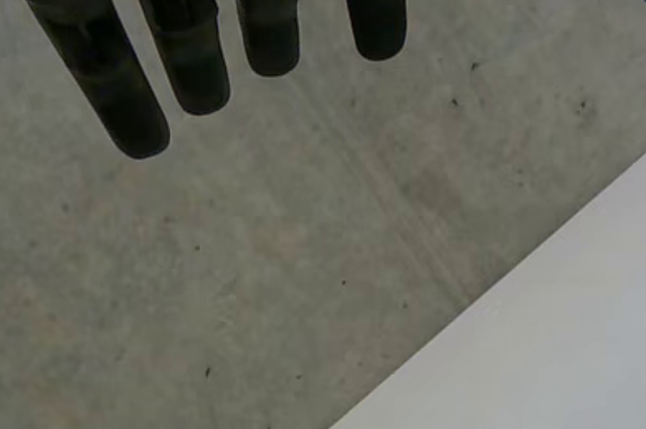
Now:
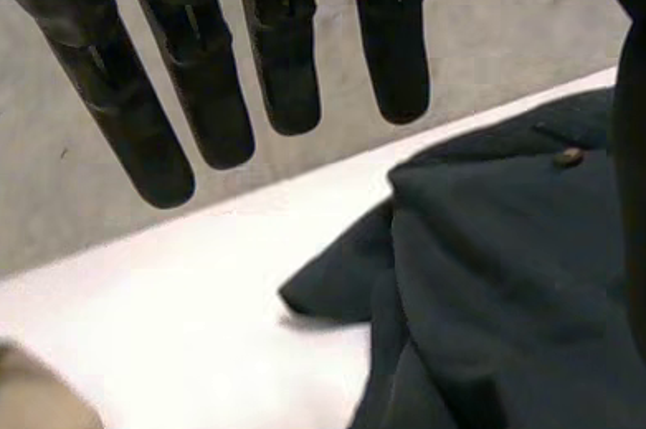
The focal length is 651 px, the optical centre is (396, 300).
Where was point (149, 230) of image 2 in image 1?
[333, 428]
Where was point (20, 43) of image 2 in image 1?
[124, 259]
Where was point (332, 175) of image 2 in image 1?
[534, 276]
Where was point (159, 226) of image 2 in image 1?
[344, 419]
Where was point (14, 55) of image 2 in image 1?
[120, 275]
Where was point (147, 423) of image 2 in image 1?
out of view
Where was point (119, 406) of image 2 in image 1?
out of view
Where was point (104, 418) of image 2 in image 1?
out of view
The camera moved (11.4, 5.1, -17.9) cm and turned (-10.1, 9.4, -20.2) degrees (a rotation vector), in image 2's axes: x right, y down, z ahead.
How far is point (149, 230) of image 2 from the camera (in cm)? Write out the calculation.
Match in image 1: (333, 428)
Lens distortion: small
Without the rotation = (333, 428) rotated by (10.1, -9.4, 20.2) degrees = (205, 267)
Disparity in x = 205 - 149 = 56 px
Pixels from centre = 205 - 396 = -191 px
Depth = (focal length × move right - pixels from centre × move ahead) / disparity = (651 × 11.4 - (-191) × (-17.9)) / 56 = (7421.4 - 3418.9) / 56 = 4002.5 / 56 = 71.5 cm
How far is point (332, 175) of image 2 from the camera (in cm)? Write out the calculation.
Match in image 1: (534, 276)
Lens distortion: small
Without the rotation = (534, 276) rotated by (10.1, -9.4, 20.2) degrees = (448, 194)
Disparity in x = 448 - 332 = 116 px
Pixels from centre = 448 - 396 = 52 px
Depth = (focal length × move right - pixels from centre × move ahead) / disparity = (651 × 11.4 - 52 × (-17.9)) / 116 = (7421.4 - (-930.8)) / 116 = 8352.2 / 116 = 72.0 cm
